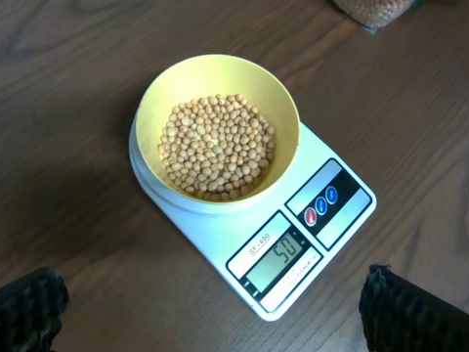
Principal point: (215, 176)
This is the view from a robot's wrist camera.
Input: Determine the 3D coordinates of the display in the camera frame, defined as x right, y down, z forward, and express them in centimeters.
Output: (5.8, 6.3, 27.1)
